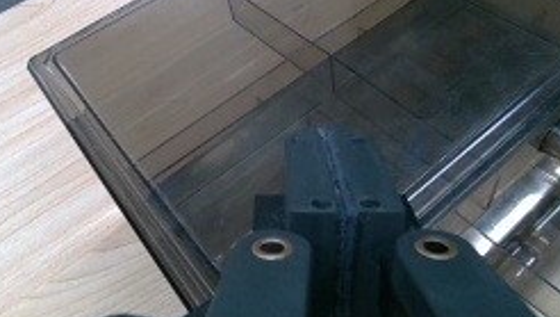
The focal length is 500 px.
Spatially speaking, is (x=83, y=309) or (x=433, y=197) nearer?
(x=433, y=197)

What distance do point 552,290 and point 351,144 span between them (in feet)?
0.467

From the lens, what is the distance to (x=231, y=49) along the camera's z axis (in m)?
0.199

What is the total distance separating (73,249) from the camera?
0.774ft

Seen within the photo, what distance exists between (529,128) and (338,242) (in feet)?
0.220

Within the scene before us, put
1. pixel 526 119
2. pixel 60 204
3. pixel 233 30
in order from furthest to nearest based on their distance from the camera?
pixel 60 204 > pixel 233 30 > pixel 526 119

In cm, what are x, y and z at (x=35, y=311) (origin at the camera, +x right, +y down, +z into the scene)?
(-10.9, 6.8, 22.0)

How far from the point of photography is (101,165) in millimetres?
132

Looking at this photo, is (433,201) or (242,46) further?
(242,46)

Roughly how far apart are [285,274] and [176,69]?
0.139 meters

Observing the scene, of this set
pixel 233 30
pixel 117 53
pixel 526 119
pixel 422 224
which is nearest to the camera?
pixel 422 224

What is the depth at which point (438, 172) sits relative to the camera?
0.114 metres

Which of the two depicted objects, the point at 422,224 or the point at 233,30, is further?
the point at 233,30

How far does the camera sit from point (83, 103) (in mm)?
148

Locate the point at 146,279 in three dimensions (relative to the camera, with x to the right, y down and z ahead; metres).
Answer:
(-0.060, 0.054, 0.222)

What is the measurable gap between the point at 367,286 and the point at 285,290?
24 millimetres

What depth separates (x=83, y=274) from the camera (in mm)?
227

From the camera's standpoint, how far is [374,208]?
0.080 metres

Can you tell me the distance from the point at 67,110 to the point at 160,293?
10.2 cm

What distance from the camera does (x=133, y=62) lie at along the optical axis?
0.591 ft

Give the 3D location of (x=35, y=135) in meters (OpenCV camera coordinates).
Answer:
(-0.142, -0.013, 0.284)

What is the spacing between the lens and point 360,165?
9.4cm

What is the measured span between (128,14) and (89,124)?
53 millimetres
